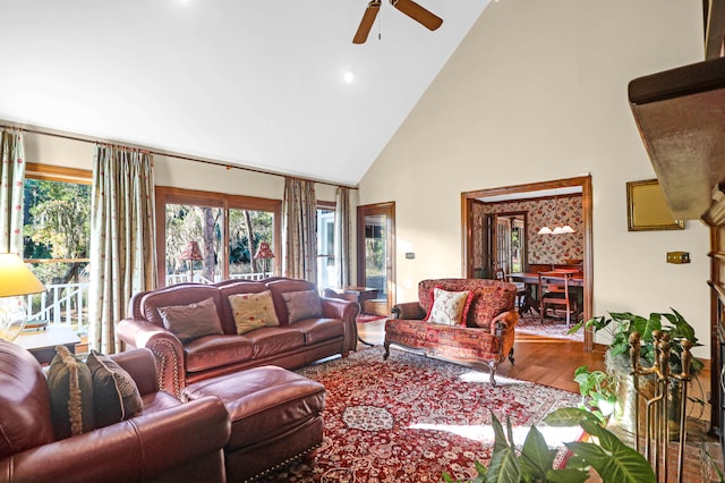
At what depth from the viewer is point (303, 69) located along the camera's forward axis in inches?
178

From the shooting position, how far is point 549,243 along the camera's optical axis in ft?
27.3

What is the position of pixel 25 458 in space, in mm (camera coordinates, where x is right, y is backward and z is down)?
(-1061, -1166, 683)

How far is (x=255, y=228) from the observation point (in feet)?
19.1

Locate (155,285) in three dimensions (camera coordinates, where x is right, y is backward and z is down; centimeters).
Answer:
(-252, -452, 53)

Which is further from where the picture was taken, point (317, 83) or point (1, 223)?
point (317, 83)

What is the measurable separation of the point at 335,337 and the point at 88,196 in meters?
3.30

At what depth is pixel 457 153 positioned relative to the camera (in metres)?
5.63

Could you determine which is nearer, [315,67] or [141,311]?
[141,311]

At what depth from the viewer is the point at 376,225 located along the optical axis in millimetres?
6992

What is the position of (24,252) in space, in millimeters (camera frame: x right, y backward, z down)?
(-3557, -3896, 113)

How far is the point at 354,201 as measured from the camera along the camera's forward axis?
7207mm

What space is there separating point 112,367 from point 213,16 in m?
3.28

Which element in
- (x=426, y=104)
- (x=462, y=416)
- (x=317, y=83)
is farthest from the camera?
(x=426, y=104)

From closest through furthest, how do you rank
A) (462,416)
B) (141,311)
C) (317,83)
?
(462,416)
(141,311)
(317,83)

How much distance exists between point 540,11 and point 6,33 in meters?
5.51

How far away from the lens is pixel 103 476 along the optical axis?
1.25m

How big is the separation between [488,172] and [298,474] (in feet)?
14.8

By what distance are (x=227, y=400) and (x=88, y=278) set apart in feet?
11.5

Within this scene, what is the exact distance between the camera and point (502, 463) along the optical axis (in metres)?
0.70

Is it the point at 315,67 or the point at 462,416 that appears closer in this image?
the point at 462,416

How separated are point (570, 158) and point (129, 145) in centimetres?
534

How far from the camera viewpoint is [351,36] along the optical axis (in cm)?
443
